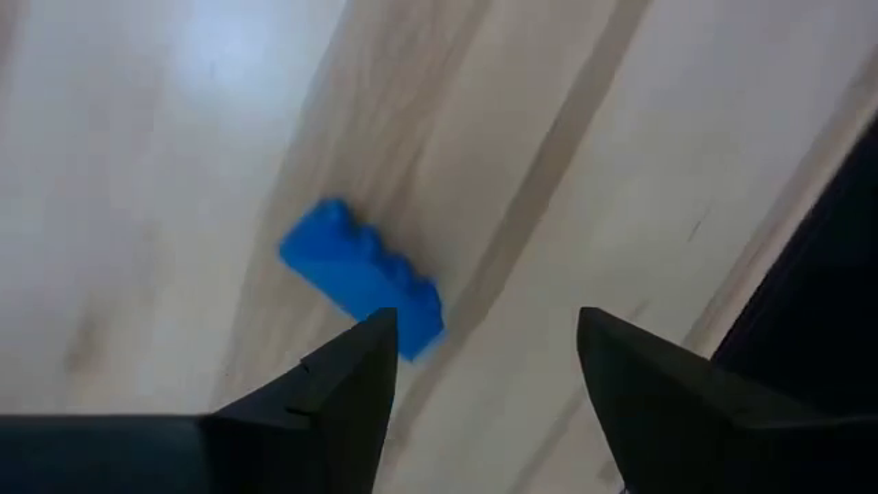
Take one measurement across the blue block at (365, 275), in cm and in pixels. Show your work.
Physical span ≈ 6.1 cm
Endpoints: (299, 220), (438, 336)
Span in the image = √((438 − 299)² + (336 − 220)²) = 181 px
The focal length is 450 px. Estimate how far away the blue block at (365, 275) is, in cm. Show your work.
Depth = focal length × physical span / span in the image = 450 × 6.1 / 181 = 15.2 cm
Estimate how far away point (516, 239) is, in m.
0.19
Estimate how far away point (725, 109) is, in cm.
19.6
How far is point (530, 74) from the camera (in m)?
0.17
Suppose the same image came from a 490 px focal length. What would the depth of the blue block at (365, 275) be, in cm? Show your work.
Depth = focal length × physical span / span in the image = 490 × 6.1 / 181 = 16.5 cm
